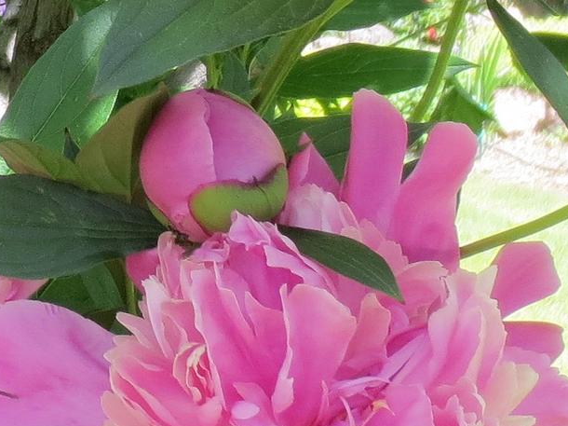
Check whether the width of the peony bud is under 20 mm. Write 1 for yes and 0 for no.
0
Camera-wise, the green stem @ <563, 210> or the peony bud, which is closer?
the peony bud
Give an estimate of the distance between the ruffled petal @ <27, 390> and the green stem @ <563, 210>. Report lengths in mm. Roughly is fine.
approximately 151 mm
